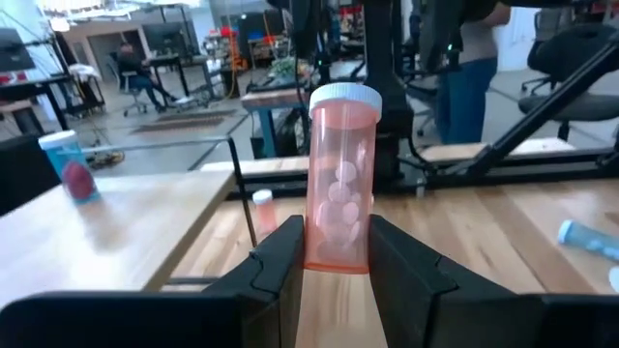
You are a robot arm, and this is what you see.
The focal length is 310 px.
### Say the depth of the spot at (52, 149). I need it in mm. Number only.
261

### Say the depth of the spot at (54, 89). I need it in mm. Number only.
3709

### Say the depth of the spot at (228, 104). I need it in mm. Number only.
4909

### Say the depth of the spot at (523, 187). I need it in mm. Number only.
478

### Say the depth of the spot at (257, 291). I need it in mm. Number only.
58

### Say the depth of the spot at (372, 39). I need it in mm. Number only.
466

